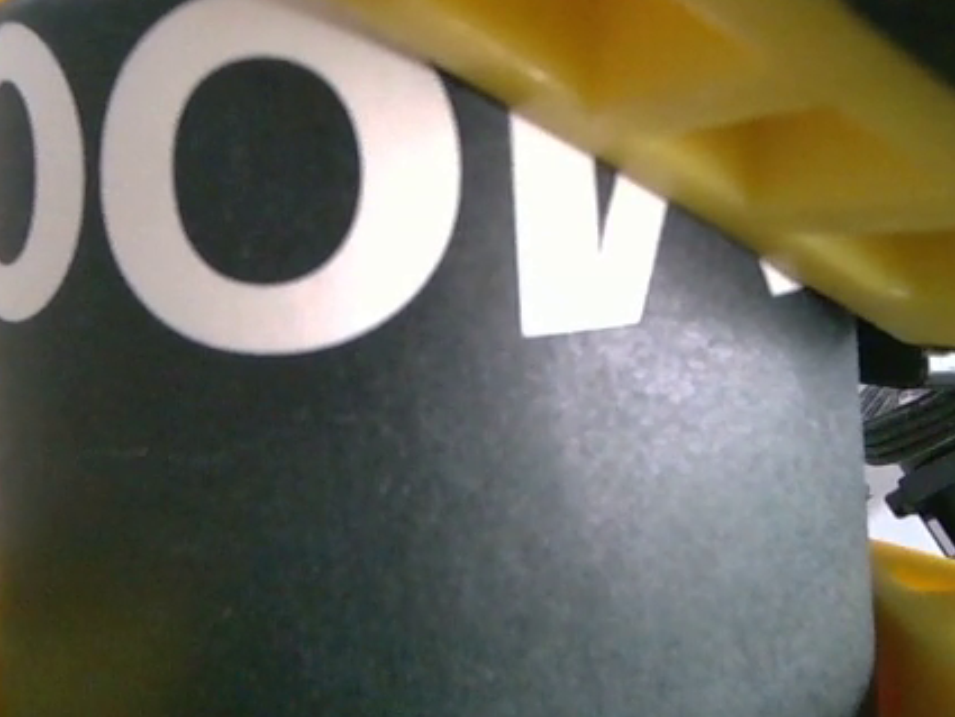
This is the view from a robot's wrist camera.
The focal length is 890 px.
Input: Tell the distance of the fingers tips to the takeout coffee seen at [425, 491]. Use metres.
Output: 0.052
